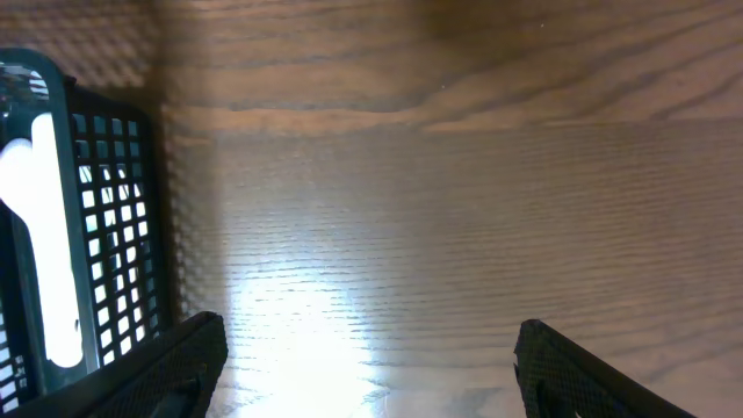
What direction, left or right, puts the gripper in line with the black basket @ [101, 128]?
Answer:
The black basket @ [101, 128]? left.
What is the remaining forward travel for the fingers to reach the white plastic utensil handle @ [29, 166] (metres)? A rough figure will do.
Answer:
Estimated 0.16 metres.
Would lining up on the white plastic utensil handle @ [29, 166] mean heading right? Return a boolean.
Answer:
False
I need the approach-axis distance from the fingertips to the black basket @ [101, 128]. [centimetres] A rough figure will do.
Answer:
Close to 12 centimetres.
